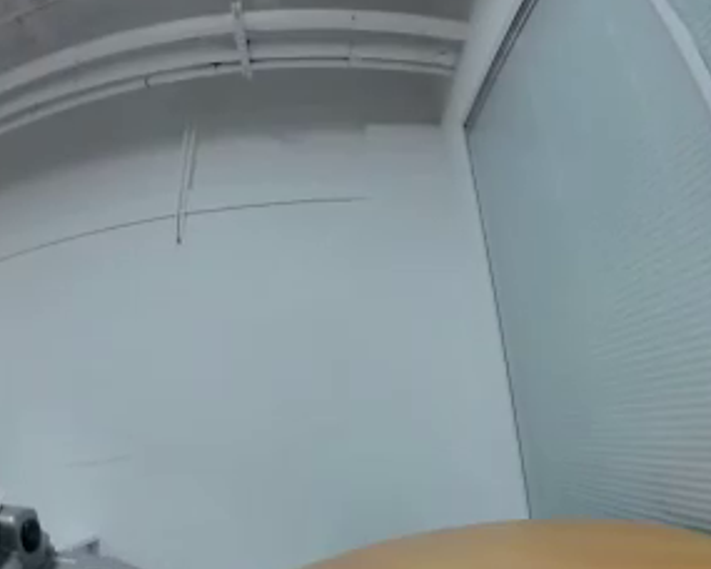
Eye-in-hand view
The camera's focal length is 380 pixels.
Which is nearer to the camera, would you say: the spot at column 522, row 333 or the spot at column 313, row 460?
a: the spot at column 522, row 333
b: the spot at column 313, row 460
a: the spot at column 522, row 333

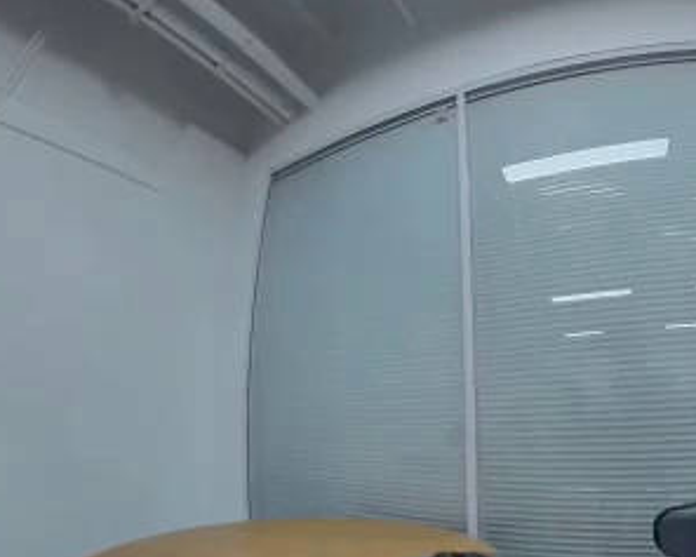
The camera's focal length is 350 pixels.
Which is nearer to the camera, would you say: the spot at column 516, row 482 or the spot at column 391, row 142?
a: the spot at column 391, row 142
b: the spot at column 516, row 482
b: the spot at column 516, row 482

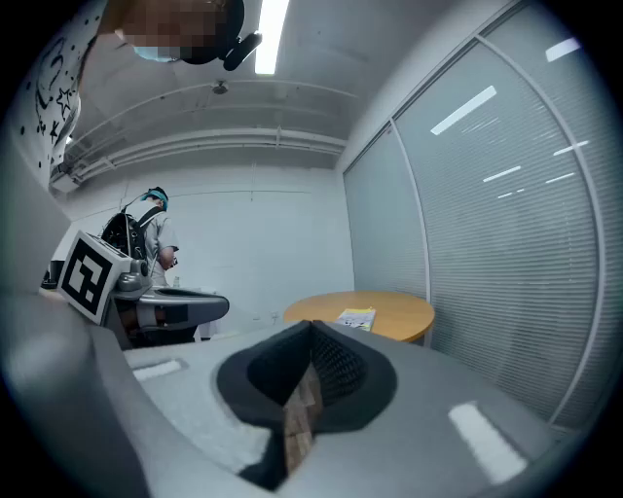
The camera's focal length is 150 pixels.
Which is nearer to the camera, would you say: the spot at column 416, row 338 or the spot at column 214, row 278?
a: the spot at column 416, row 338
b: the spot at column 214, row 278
a: the spot at column 416, row 338

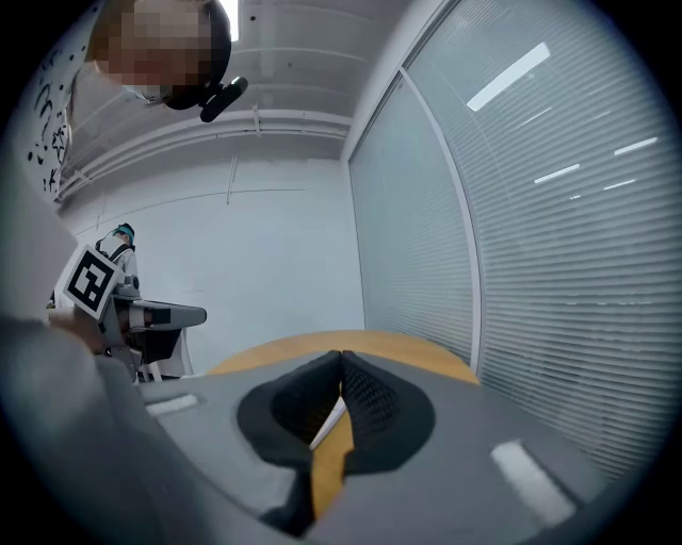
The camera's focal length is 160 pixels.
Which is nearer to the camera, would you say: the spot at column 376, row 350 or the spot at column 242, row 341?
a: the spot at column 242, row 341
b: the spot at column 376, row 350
b: the spot at column 376, row 350

